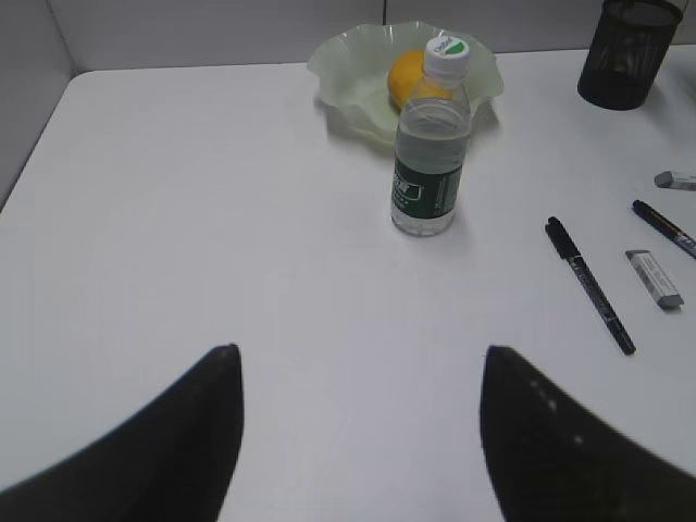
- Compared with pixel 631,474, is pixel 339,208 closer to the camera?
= No.
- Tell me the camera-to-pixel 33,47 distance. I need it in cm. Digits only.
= 59
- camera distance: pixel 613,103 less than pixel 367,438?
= No.
